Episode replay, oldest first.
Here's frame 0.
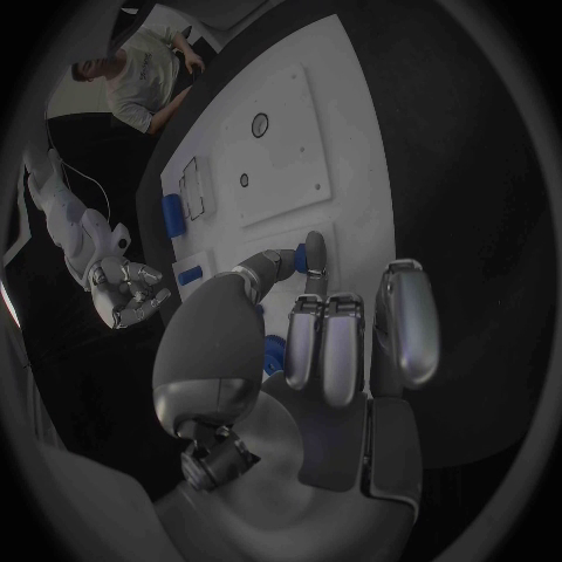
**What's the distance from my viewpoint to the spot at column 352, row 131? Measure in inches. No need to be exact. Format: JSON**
{"result_in": 4}

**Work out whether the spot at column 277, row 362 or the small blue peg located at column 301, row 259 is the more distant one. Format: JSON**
{"result": "spot at column 277, row 362"}

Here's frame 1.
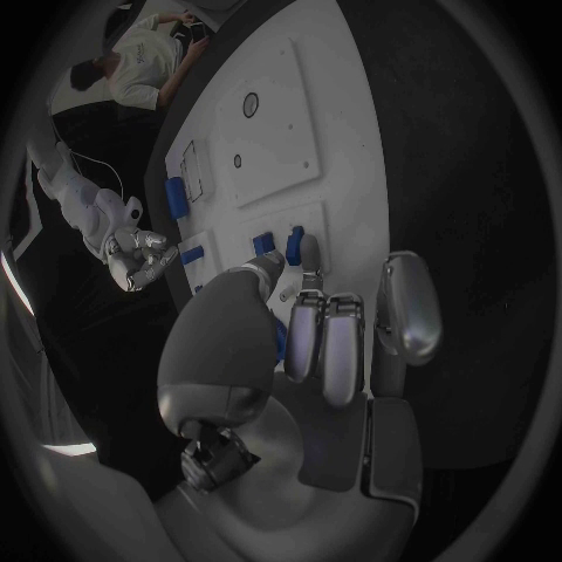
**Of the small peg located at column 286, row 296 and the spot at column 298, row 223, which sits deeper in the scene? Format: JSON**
{"result": "small peg located at column 286, row 296"}

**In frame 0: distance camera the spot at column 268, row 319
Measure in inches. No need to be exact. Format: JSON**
{"result_in": 8}

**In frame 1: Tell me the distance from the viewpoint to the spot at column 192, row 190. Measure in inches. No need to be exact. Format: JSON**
{"result_in": 8}

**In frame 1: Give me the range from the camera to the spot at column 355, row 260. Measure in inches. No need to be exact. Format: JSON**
{"result_in": 5}

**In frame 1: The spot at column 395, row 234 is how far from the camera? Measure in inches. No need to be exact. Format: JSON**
{"result_in": 4}

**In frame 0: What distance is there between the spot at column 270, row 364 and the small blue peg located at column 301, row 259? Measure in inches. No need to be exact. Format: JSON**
{"result_in": 5}

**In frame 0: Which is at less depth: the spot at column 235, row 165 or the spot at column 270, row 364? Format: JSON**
{"result": "spot at column 235, row 165"}

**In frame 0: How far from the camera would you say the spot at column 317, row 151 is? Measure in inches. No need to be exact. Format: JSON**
{"result_in": 5}

